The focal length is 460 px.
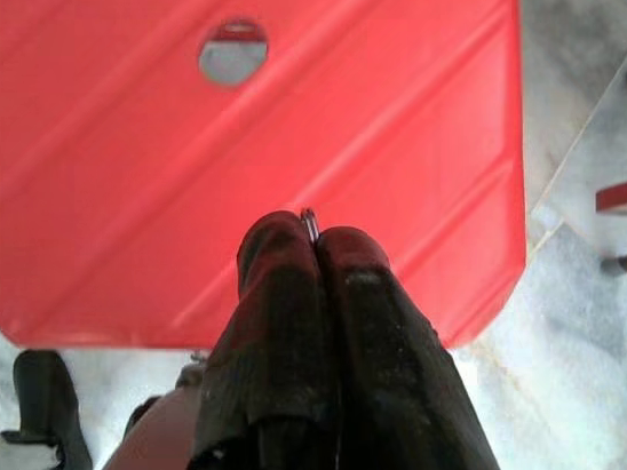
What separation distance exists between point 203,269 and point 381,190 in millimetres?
81

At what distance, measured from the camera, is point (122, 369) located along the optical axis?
1.990 ft

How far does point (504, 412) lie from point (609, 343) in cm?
17.2

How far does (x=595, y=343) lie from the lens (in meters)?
0.641

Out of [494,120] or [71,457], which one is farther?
[71,457]

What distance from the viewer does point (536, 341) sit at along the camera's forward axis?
2.090 feet

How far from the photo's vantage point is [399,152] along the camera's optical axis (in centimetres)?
19.1

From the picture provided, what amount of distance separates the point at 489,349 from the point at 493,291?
48.5 centimetres

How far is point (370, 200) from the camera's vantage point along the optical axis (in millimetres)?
191

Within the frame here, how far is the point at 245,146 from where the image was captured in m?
0.188

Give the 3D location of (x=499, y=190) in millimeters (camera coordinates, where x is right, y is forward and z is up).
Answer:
(77, 194, 19)

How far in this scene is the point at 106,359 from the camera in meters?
0.606

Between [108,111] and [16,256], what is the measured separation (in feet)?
0.238

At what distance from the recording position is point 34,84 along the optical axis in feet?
0.605

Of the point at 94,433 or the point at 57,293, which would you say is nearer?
the point at 57,293

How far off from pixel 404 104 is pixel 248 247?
0.417 ft

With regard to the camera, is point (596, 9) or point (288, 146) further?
point (596, 9)

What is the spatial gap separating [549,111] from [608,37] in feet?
0.436

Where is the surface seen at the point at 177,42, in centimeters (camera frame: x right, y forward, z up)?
(-5.7, 18.6, 8.1)

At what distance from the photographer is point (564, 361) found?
639 mm

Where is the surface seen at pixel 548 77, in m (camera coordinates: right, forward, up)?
(0.322, 0.631, 0.217)
